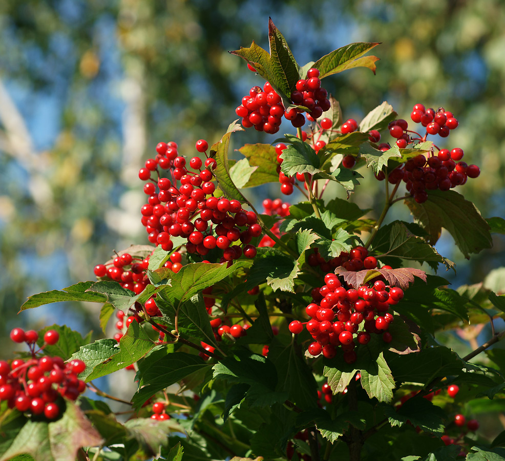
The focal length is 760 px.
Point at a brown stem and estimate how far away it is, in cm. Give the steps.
Location: (184, 340)
Opposite edges: (148, 321), (219, 358)
Size in pixels = √((219 - 148)² + (358 - 321)²) = 80 px
Actual size ≈ 5.5 cm
Depth = focal length × actual size / size in pixels = 760 × 5.5 / 80 = 52.2 cm
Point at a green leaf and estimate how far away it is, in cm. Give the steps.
Location: (196, 279)
Opposite edges: (164, 290), (250, 260)
Size in pixels = √((250 - 164)² + (290 - 260)²) = 91 px
Actual size ≈ 5.9 cm
Depth = focal length × actual size / size in pixels = 760 × 5.9 / 91 = 49.3 cm
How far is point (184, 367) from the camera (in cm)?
52.1
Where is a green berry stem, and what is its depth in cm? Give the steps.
Location: (384, 210)
Opposite edges: (367, 248), (396, 183)
Size in pixels = √((396 - 367)² + (248 - 183)²) = 71 px
Actual size ≈ 5.3 cm
Depth = focal length × actual size / size in pixels = 760 × 5.3 / 71 = 56.7 cm
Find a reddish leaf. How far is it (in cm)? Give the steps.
Location: (387, 274)
Opposite edges: (335, 273), (425, 276)
Size in pixels = √((425 - 335)² + (276 - 273)²) = 90 px
Actual size ≈ 5.8 cm
Depth = focal length × actual size / size in pixels = 760 × 5.8 / 90 = 49.0 cm
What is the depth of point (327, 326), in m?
0.496
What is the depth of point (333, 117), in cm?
61.2
